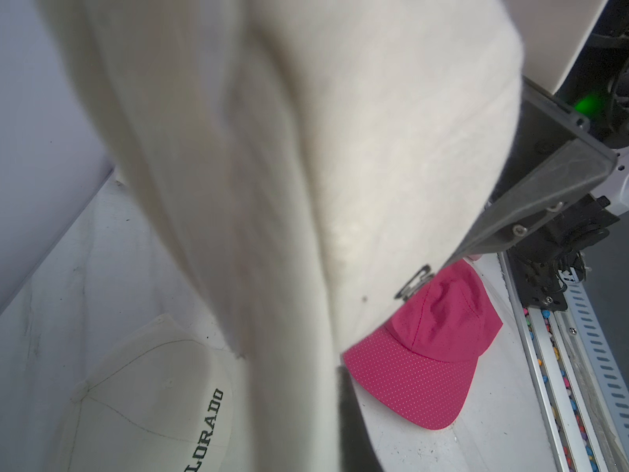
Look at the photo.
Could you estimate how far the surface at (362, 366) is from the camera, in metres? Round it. 0.34 m from the camera.
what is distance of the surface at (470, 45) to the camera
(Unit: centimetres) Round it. 5 cm.
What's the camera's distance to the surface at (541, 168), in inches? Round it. That's 4 in.
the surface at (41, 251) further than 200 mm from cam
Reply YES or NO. YES
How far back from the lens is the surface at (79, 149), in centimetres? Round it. Looks like 47 cm.
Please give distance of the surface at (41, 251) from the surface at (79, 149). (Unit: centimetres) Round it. About 16 cm.
